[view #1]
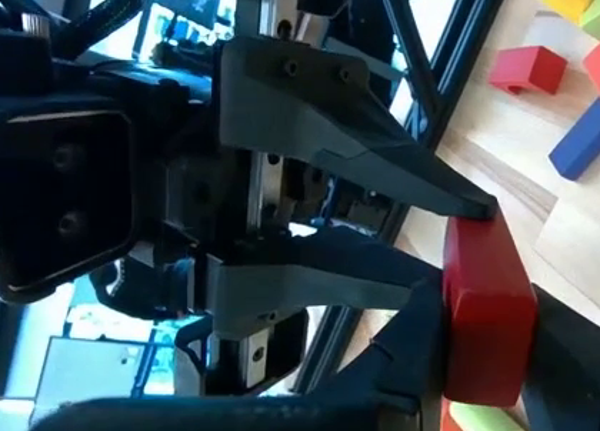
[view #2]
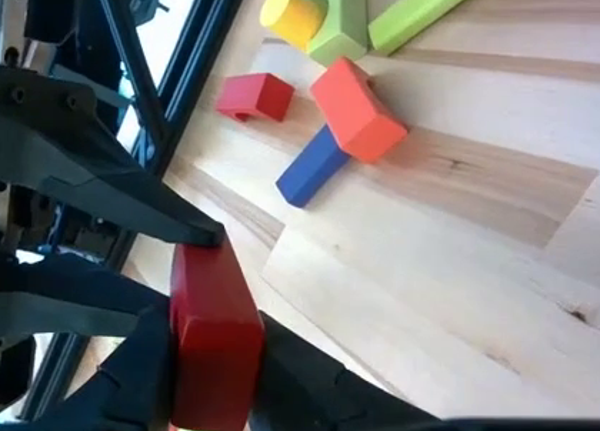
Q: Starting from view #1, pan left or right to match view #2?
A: Right.
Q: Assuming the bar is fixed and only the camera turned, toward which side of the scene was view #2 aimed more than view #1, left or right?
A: Right.
